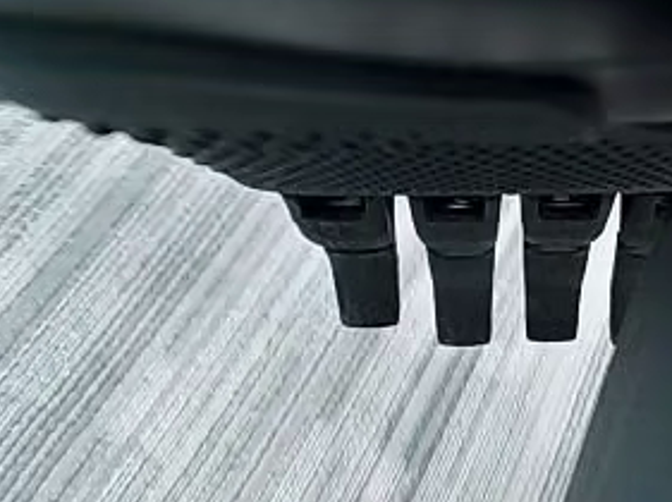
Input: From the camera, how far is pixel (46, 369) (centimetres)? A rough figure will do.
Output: Around 59 centimetres
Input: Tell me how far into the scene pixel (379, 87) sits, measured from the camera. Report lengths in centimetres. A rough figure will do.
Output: Around 7 centimetres
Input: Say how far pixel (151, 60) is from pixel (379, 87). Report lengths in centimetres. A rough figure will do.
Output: Around 2 centimetres
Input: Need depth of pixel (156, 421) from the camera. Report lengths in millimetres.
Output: Around 569 millimetres
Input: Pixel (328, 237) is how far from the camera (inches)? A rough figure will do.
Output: Around 5 inches
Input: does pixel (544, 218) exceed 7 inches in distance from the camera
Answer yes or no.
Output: No
